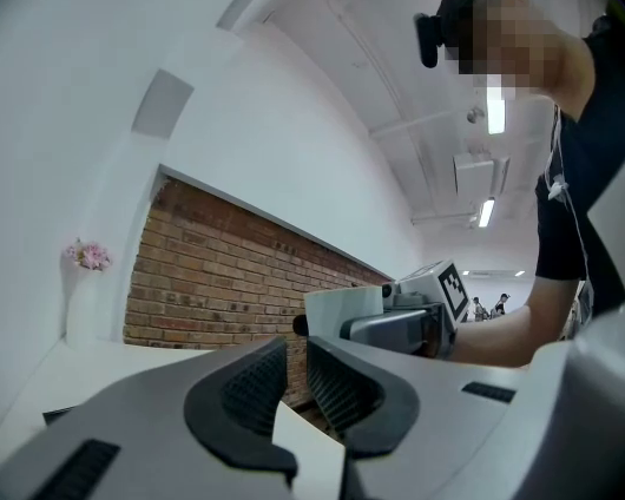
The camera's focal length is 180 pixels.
Question: Determine whether the spot at pixel (400, 191) is positioned farther from the camera than the spot at pixel (210, 304). (yes/no)
Answer: yes

Question: Determine whether the spot at pixel (237, 374) is positioned farther from the camera than the spot at pixel (400, 159). (yes/no)
Answer: no

Question: Determine whether the spot at pixel (275, 313) is positioned farther from the camera than the spot at pixel (151, 330). (yes/no)
Answer: yes

Question: Roughly how far is the spot at pixel (210, 304) from the spot at pixel (275, 313) in the actual scene, in centimetres? No need to be exact.
Answer: 42 cm

Question: Find the distance between the spot at pixel (400, 159) and the spot at pixel (400, 191). Answer in centimetres. No need to be exact.
Answer: 66 cm

Question: The spot at pixel (189, 341) — depth, in centimetres? No need to be exact.
Answer: 66 cm

